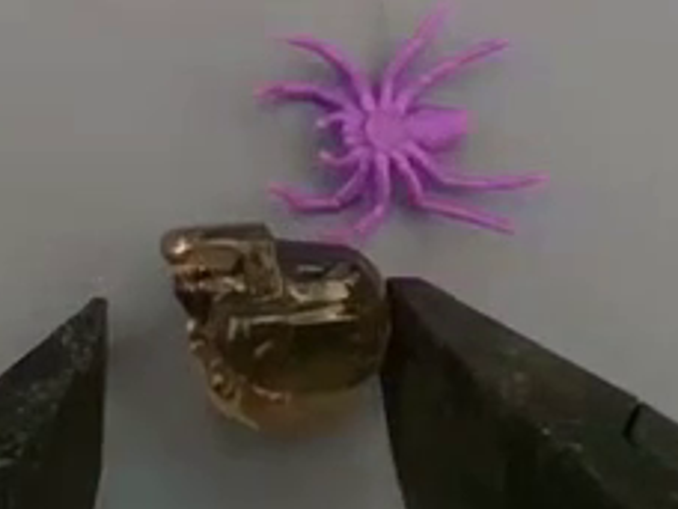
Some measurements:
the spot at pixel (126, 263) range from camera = 10.7 cm
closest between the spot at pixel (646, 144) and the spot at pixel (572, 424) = the spot at pixel (572, 424)
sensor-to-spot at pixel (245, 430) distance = 10.8 cm
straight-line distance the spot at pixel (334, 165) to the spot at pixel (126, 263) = 2.7 cm
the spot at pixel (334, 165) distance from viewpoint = 11.3 cm
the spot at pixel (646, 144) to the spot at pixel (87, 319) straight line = 7.3 cm
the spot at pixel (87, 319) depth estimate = 9.1 cm
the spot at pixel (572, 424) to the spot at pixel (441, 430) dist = 1.6 cm
